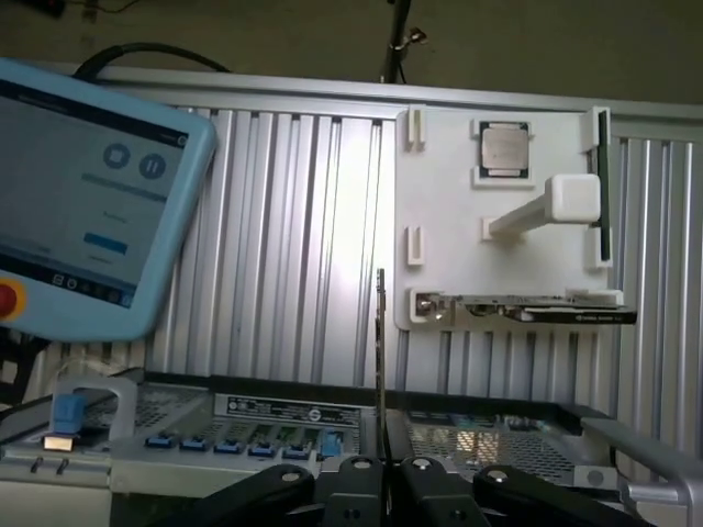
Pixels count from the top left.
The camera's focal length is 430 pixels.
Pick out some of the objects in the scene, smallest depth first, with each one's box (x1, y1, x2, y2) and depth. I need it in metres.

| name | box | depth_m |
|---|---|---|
| metal server chassis | [0, 369, 703, 527] | 0.236 |
| white plastic fixture | [483, 173, 601, 239] | 0.261 |
| white plastic fixture | [566, 289, 625, 306] | 0.360 |
| white plastic fixture | [584, 227, 614, 272] | 0.384 |
| blue tablet controller | [0, 59, 216, 341] | 0.387 |
| white plastic fixture | [581, 106, 611, 153] | 0.391 |
| white plastic fixture | [405, 226, 424, 267] | 0.392 |
| white plastic fixture | [405, 105, 426, 152] | 0.394 |

